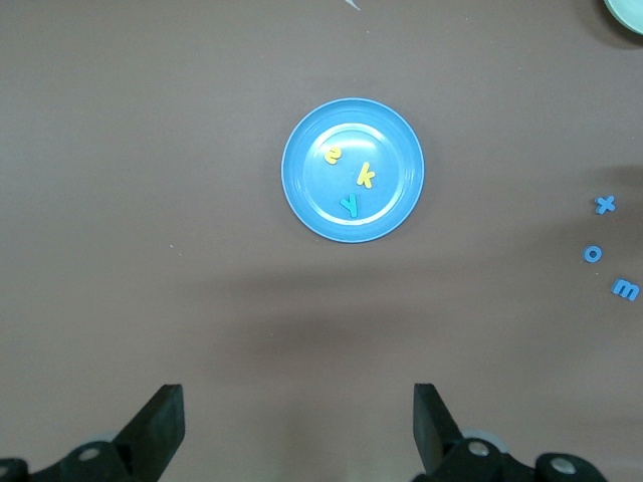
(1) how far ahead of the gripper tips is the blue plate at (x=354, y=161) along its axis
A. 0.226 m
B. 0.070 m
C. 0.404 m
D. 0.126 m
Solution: C
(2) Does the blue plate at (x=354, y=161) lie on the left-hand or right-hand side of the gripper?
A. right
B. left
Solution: A
